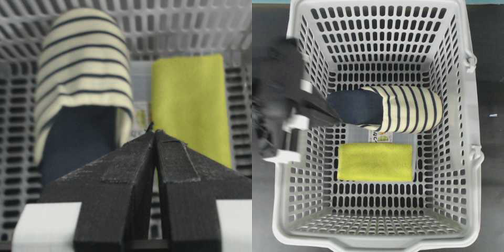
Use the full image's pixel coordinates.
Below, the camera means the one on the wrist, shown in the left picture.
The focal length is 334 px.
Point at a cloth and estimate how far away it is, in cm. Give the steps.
Pixel: (189, 105)
Endpoints: (150, 116), (227, 110)
Size in the image = sqrt((227 - 150)^2 + (116 - 110)^2) = 77 px
Physical size ≈ 8.2 cm
Depth = focal length * physical size / size in the image = 334 * 8.2 / 77 = 35.6 cm
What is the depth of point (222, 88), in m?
0.357
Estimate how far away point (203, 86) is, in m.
0.354
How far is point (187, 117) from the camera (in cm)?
34.9
